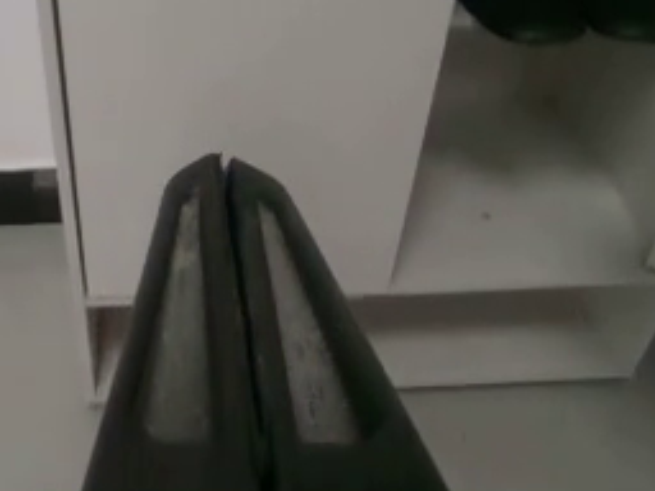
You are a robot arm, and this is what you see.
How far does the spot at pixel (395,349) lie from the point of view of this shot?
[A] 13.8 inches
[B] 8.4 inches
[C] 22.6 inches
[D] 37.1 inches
[D]
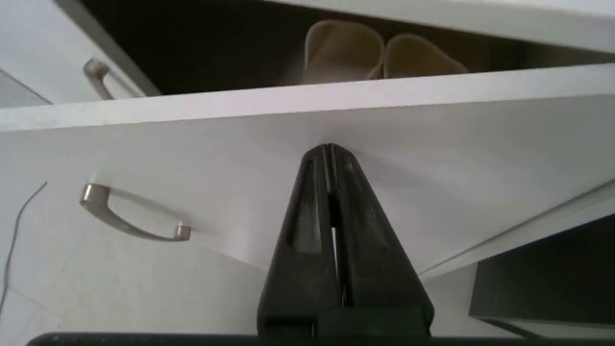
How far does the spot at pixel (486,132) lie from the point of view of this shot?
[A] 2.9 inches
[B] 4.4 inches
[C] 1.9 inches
[B]
